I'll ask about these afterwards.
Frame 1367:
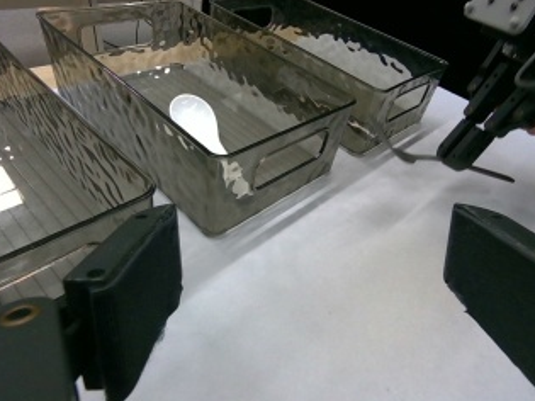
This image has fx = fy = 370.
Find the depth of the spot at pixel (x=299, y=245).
0.282 m
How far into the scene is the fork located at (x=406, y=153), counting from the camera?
0.405 m
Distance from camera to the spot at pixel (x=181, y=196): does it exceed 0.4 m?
Nope
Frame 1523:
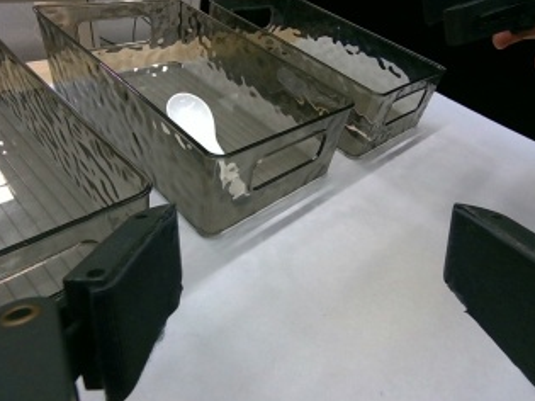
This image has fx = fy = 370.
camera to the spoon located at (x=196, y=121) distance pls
0.351 m
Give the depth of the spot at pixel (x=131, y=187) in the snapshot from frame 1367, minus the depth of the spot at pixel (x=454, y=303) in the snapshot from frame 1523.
-0.049 m
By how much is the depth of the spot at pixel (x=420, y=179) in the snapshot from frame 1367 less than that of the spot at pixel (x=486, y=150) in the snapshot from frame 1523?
0.087 m
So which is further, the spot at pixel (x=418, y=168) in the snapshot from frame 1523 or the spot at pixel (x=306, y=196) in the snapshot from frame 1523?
The spot at pixel (x=418, y=168) in the snapshot from frame 1523
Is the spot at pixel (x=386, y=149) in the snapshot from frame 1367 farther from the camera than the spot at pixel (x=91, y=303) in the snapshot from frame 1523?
Yep
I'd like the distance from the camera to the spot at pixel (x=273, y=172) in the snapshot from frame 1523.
0.341 m
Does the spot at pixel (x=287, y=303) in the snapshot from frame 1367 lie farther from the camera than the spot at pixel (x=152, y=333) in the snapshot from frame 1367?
Yep
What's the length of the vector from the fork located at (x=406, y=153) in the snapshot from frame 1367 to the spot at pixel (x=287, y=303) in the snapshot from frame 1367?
0.246 m
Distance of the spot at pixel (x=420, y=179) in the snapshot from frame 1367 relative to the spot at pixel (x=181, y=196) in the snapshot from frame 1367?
0.242 m
